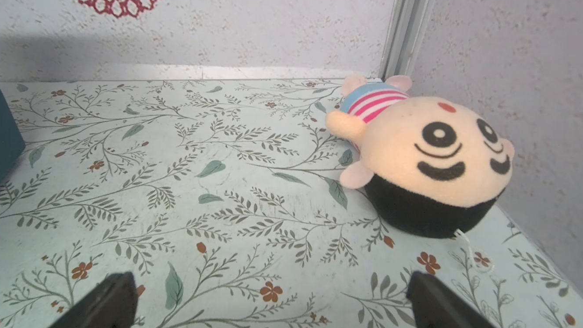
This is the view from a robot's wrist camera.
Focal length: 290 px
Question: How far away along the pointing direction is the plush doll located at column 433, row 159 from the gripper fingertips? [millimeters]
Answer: 119

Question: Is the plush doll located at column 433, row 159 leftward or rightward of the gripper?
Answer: right

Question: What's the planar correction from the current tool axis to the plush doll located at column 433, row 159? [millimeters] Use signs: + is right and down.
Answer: [117, 29]

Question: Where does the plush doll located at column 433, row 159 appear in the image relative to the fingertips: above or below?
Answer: above

